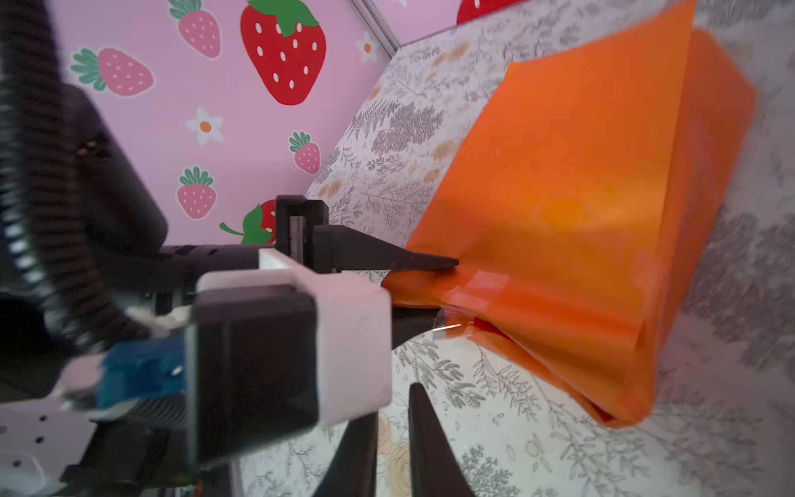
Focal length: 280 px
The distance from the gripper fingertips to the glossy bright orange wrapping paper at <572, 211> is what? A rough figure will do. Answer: ~5 inches.
